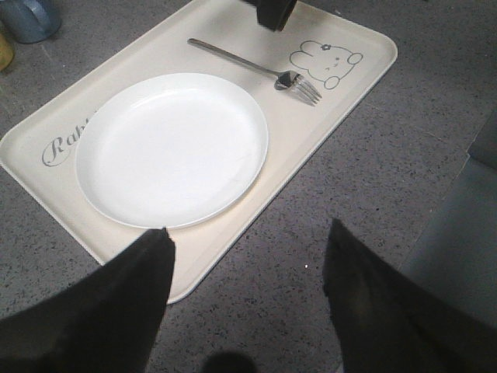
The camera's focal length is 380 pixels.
**With the gripper opened to 8 centimetres, will the white plate fit between the fingers?**
Nope.

**I want to know how far the white plate is from the camera. [centimetres]**
38.0 centimetres.

